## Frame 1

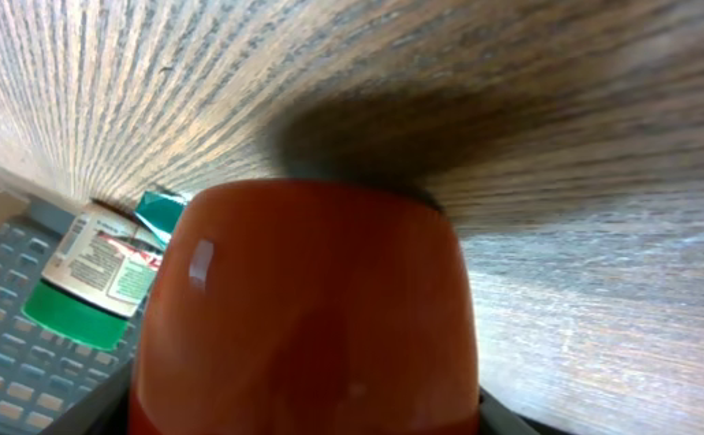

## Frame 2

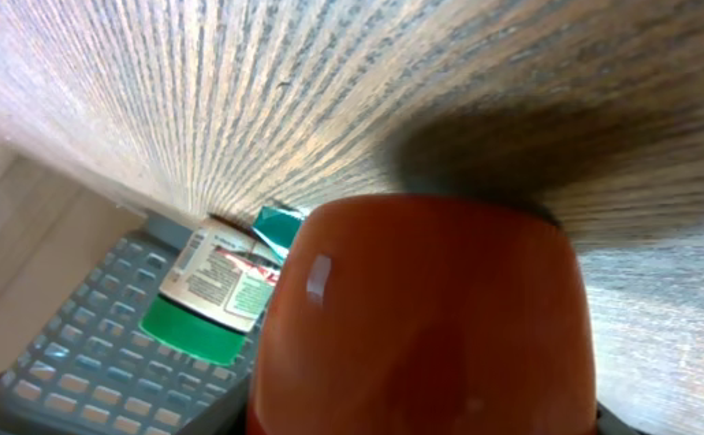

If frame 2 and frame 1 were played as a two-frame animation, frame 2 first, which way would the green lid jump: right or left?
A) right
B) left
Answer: B) left
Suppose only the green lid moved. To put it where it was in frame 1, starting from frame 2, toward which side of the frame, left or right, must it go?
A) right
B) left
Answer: B) left
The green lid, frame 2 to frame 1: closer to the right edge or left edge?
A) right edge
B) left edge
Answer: B) left edge
